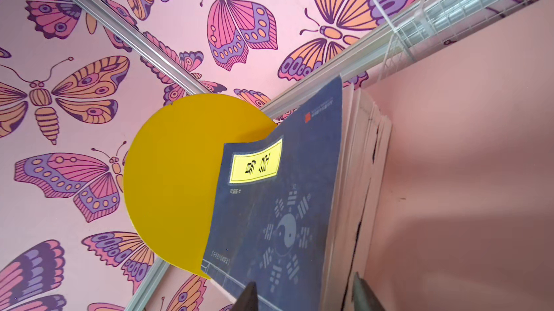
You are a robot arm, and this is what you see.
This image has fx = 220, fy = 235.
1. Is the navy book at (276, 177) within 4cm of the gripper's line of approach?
yep
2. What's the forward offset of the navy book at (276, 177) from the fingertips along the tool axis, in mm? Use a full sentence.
Along where the gripper points, the separation between its tips and the navy book at (276, 177) is 81mm.
